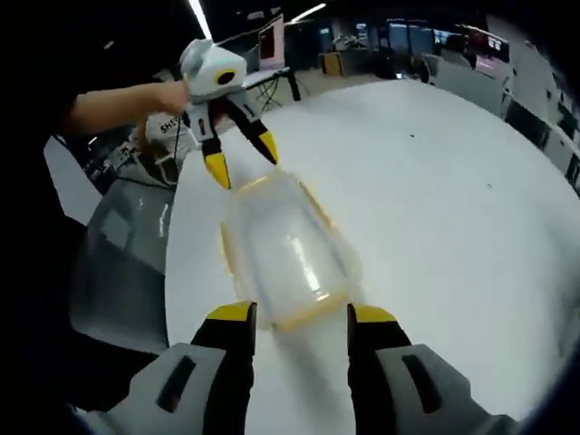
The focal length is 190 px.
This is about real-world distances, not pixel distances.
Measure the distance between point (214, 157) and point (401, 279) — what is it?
266 millimetres

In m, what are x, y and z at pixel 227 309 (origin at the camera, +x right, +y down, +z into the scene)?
(-0.039, 0.050, 0.094)

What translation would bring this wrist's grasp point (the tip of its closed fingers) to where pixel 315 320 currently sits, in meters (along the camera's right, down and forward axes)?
(0.009, 0.055, 0.064)

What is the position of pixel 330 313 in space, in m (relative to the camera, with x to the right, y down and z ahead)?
(0.037, 0.102, 0.193)

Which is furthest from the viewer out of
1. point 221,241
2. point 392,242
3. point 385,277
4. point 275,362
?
point 221,241

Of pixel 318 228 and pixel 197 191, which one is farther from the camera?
pixel 197 191

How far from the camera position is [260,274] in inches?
9.64

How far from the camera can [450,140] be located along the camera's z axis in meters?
0.32

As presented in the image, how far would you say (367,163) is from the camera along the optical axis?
0.33m

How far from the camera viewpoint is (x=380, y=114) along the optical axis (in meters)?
0.45

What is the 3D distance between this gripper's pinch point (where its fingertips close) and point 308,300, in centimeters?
8.8

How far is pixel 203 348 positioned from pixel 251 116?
0.27m

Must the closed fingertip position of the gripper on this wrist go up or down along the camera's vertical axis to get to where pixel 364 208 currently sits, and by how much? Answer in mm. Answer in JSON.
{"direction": "up", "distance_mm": 72}

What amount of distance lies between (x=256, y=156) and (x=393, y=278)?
0.39 m

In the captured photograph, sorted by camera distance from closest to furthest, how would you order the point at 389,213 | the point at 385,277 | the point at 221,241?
the point at 385,277
the point at 389,213
the point at 221,241

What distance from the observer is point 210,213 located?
1.159 feet

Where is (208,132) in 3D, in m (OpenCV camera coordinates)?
(-0.111, -0.111, 0.206)

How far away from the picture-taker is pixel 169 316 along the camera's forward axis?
0.23 metres

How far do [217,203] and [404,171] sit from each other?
36.2cm

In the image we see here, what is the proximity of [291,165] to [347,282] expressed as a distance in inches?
10.17

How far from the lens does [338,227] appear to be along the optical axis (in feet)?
0.85

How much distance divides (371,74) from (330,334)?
545.9 cm

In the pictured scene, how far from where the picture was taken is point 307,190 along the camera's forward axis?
0.31m

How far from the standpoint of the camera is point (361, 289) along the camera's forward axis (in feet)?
0.65

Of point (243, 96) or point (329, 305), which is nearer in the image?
point (329, 305)

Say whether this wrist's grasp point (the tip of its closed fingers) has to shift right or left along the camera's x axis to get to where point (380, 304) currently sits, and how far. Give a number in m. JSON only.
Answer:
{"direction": "right", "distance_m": 0.080}

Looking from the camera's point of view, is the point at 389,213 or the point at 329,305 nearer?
the point at 329,305
